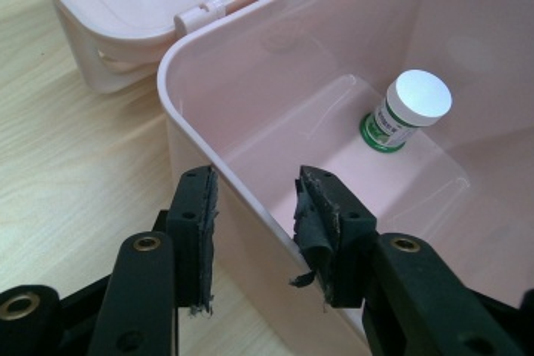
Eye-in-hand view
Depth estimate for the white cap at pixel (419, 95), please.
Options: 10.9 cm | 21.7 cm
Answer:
21.7 cm
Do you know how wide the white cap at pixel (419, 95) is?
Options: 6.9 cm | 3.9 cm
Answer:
3.9 cm
